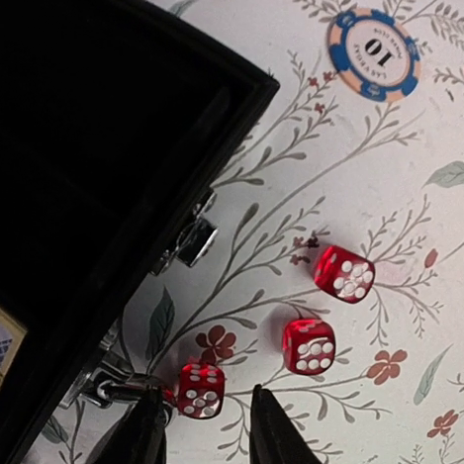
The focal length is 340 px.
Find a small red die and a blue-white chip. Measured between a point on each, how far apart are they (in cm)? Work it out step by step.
Small red die: pixel (344, 274), depth ≈ 10.1 cm
Blue-white chip: pixel (373, 51), depth ≈ 10.5 cm
Difference in the image plane ≈ 8.4 cm
Depth difference = 10.5 - 10.1 = 0.4 cm
Total distance = √(difference in the image plane² + depth difference²) = √(8.4² + 0.4²) = 8.4 cm
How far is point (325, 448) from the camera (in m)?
0.12
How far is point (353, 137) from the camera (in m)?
0.11
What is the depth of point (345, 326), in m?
0.12
